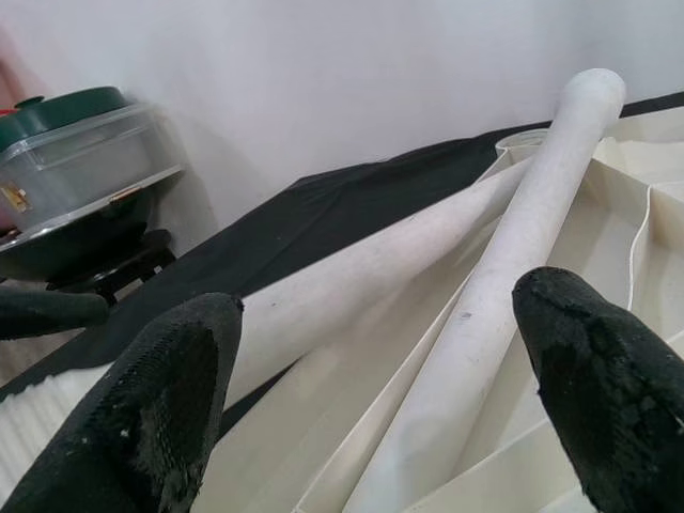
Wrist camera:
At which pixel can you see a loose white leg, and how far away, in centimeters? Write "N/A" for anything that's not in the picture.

(502, 268), 22 centimetres

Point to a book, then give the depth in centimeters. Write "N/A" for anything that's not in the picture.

N/A

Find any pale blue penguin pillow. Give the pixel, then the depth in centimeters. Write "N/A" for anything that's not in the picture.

N/A

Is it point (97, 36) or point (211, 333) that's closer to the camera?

point (211, 333)

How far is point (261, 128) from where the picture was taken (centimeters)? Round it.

76

